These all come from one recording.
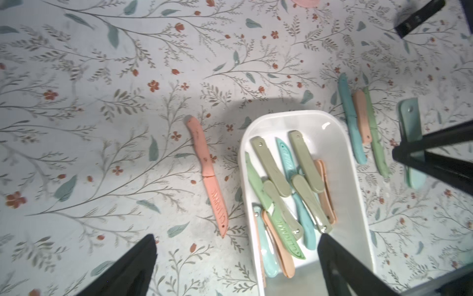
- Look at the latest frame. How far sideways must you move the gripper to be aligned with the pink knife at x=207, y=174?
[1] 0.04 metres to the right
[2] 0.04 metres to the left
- 2
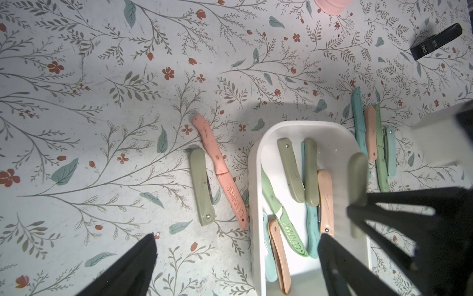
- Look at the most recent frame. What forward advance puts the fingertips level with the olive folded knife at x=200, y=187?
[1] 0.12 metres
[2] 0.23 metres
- 1
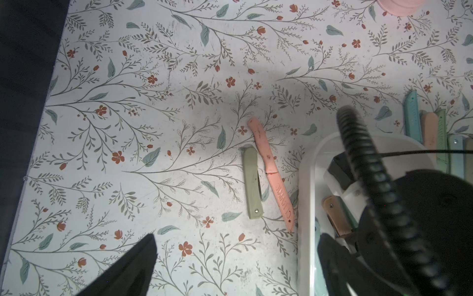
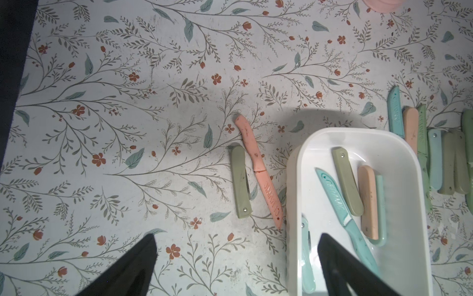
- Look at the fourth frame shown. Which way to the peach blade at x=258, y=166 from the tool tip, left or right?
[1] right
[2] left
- 1
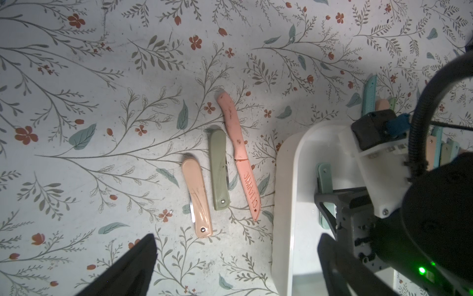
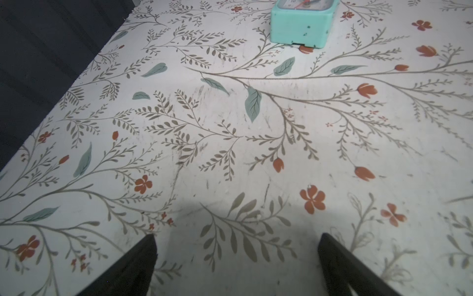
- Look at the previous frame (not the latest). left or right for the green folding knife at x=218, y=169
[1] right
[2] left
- 2
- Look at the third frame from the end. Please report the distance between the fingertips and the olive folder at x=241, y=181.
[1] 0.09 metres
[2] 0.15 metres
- 2
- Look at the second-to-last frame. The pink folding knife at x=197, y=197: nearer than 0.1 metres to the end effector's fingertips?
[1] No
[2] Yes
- 1
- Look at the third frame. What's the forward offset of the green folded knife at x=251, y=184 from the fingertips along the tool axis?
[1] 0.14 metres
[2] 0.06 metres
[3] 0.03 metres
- 1
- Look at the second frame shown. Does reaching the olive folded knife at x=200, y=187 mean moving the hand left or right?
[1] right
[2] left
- 2
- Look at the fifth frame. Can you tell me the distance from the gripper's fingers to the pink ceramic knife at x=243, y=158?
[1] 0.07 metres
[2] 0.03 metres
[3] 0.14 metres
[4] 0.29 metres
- 3
